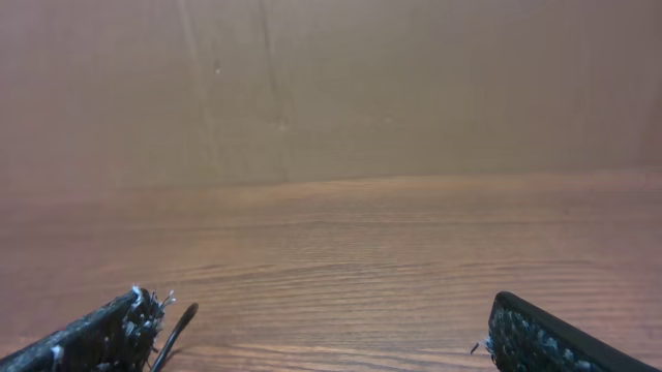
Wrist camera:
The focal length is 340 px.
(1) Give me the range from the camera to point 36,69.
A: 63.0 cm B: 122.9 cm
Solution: A
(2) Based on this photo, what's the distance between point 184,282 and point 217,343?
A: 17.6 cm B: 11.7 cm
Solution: B
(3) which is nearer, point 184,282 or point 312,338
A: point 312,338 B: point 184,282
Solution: A
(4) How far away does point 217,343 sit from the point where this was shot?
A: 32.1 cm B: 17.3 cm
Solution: A
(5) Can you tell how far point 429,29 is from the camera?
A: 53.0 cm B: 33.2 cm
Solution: A
